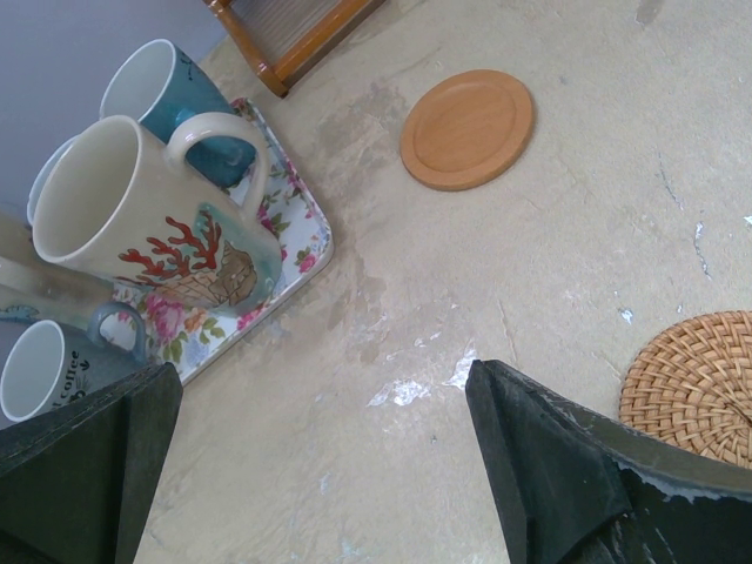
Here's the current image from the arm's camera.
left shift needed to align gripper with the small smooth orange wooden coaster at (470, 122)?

no

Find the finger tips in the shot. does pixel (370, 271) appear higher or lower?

higher

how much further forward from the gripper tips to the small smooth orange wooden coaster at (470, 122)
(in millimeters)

221 millimeters

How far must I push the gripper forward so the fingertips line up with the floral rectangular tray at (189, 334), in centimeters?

16.0 centimeters

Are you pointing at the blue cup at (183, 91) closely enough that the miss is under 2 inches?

no

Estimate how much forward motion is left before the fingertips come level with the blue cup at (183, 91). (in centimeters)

25.7 centimeters

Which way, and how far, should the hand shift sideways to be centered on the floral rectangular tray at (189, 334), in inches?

left 4.7 inches

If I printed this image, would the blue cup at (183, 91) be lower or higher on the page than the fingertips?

higher

